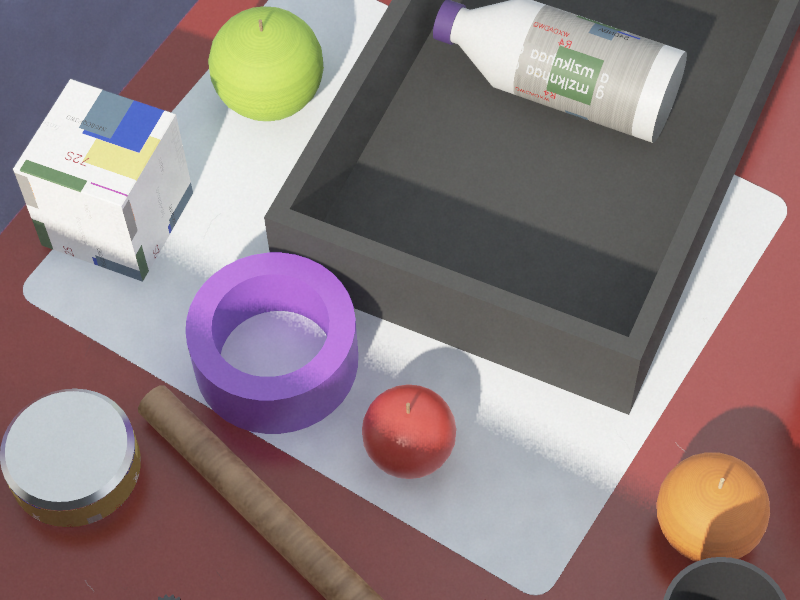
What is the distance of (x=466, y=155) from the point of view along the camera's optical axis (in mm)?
1240

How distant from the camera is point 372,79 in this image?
1202mm

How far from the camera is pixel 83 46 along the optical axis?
68.27 inches

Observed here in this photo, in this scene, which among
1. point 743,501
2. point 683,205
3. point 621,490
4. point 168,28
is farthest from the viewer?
point 168,28

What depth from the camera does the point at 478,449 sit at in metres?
1.13

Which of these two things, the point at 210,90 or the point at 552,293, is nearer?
the point at 552,293

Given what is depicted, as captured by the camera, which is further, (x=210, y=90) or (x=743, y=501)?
(x=210, y=90)

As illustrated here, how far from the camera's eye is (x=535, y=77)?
1.22m

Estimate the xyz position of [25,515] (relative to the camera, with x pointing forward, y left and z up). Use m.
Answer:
(1.110, 0.239, -0.137)

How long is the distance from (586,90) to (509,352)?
20.0 centimetres

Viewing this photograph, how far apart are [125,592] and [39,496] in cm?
8.0

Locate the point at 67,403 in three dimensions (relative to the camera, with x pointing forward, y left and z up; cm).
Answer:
(111.1, 21.2, -6.6)

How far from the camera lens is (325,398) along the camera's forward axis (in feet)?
3.67

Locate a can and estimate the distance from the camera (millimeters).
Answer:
[70,457], 1092 millimeters

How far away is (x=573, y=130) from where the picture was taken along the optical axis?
124.9 cm

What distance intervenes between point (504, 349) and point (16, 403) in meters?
0.32

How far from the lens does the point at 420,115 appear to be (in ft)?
4.13

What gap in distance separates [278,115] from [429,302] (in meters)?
0.20
